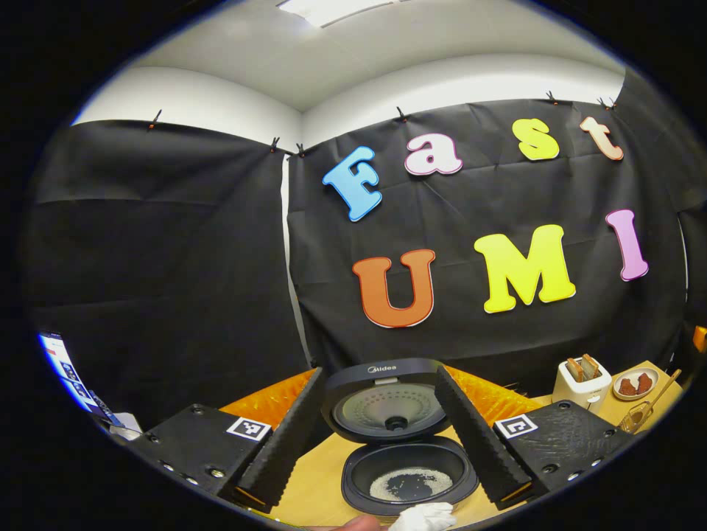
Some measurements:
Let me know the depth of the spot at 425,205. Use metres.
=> About 0.796m
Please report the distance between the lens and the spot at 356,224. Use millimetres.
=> About 925mm
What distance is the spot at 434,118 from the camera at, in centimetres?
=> About 80.2cm
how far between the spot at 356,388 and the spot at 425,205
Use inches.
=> About 28.6in
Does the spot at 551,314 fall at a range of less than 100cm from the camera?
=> Yes
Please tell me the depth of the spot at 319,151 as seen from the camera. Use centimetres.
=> About 102.3cm
